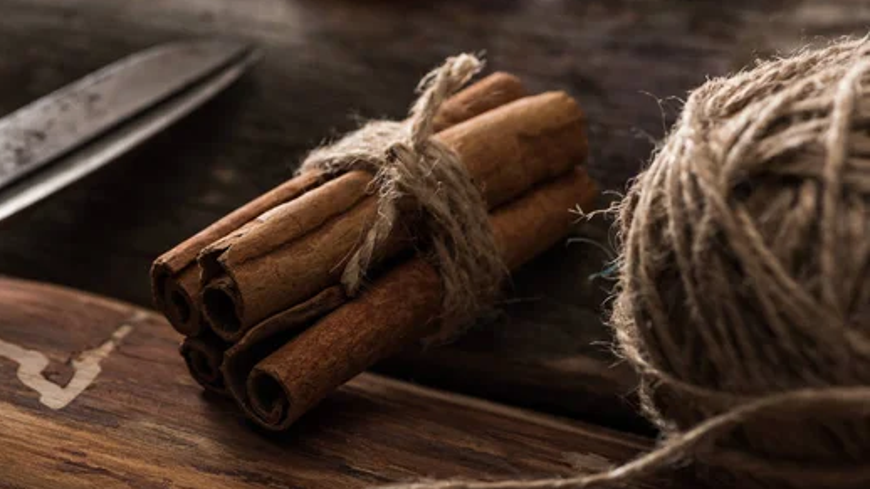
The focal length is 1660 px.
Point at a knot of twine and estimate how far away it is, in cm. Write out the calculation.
Pixel: (424, 192)
Endpoints: (420, 81), (464, 326)
Size in pixels = sqrt((464 - 420)^2 + (326 - 81)^2) = 249 px
True size ≈ 4.1 cm
Depth = focal length * true size / size in pixels = 1660 * 4.1 / 249 = 27.3 cm
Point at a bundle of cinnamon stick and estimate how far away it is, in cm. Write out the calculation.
Pixel: (319, 226)
Endpoints: (185, 357), (585, 128)
Size in pixels = sqrt((585 - 185)^2 + (357 - 128)^2) = 461 px
True size ≈ 7.3 cm
Depth = focal length * true size / size in pixels = 1660 * 7.3 / 461 = 26.3 cm
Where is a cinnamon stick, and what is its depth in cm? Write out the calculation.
Pixel: (350, 210)
Endpoints: (202, 298), (581, 113)
Size in pixels = sqrt((581 - 202)^2 + (298 - 113)^2) = 422 px
True size ≈ 6.7 cm
Depth = focal length * true size / size in pixels = 1660 * 6.7 / 422 = 26.4 cm
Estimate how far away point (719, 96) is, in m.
0.24
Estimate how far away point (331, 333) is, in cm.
25.6
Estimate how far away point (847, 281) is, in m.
0.22
